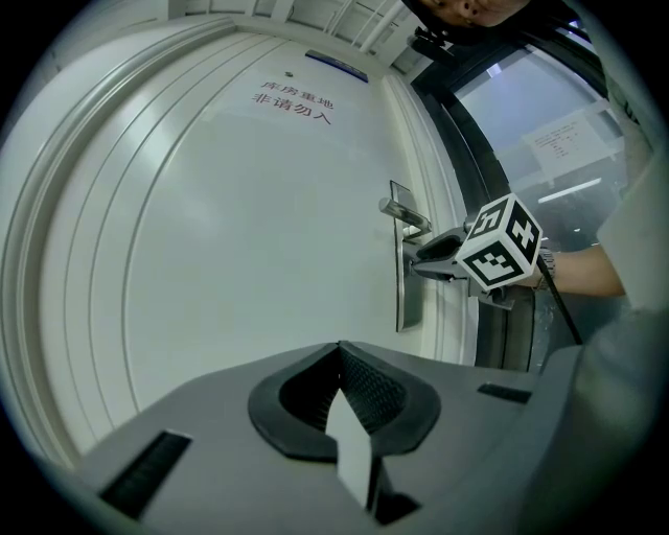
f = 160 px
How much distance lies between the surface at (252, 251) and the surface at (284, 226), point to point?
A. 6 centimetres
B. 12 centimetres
A. 6 centimetres

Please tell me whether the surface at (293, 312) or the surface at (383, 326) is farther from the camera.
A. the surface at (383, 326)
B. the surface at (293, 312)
A. the surface at (383, 326)

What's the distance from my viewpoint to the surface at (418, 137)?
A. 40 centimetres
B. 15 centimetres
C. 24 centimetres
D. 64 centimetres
A. 40 centimetres

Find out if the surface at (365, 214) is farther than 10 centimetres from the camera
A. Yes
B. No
A. Yes

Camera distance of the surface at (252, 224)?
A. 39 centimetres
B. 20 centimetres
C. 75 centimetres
B. 20 centimetres

